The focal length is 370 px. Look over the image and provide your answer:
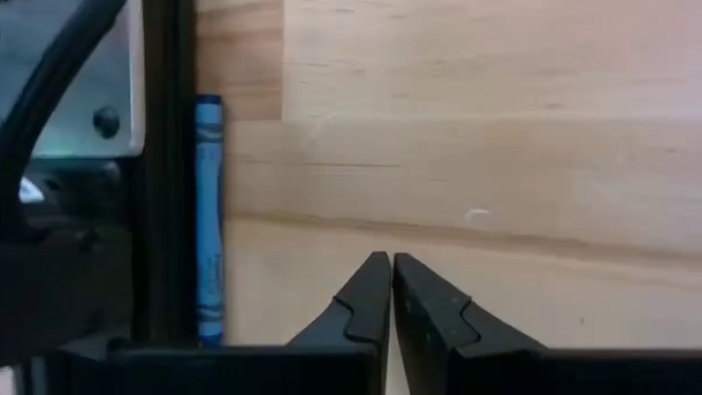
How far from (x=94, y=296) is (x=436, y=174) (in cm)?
9.8

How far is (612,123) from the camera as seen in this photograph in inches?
3.47

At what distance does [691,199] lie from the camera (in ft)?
0.275

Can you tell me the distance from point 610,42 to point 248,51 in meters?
0.102

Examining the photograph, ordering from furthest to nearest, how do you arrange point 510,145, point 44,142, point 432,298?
point 44,142 > point 510,145 > point 432,298

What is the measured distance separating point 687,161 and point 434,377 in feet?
0.250

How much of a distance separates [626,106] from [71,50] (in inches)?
5.04

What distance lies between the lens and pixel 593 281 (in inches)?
3.61

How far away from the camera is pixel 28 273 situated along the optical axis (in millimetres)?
85

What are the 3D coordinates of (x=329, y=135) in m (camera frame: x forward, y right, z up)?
(0.114, -0.006, 0.019)

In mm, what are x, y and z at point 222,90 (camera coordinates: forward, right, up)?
(127, -43, 36)

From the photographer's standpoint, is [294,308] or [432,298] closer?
[432,298]

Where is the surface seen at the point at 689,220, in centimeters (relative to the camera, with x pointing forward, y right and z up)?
(8.4, 7.9, -0.5)

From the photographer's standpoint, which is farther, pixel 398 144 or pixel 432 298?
pixel 398 144

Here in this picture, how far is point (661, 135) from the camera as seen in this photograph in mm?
85

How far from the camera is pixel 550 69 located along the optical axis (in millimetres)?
92

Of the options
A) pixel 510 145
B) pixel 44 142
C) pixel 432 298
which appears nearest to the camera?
pixel 432 298

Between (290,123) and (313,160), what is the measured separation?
14 millimetres

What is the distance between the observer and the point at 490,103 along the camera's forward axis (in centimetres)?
9.8

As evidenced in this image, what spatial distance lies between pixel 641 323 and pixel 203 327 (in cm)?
12.9

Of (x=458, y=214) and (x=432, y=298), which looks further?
(x=458, y=214)

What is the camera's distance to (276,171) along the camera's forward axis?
0.122 m

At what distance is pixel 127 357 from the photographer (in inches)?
1.36
